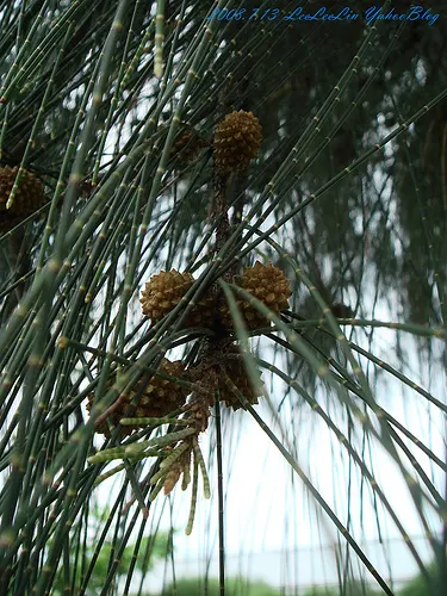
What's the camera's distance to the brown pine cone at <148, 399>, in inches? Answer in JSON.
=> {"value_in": 9.7}
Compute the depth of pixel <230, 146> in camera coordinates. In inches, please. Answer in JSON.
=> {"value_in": 11.4}
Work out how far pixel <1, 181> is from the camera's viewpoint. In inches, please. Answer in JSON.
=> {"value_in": 12.7}
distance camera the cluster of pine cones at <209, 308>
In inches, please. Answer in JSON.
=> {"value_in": 10.0}
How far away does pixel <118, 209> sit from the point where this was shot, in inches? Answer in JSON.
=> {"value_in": 9.7}
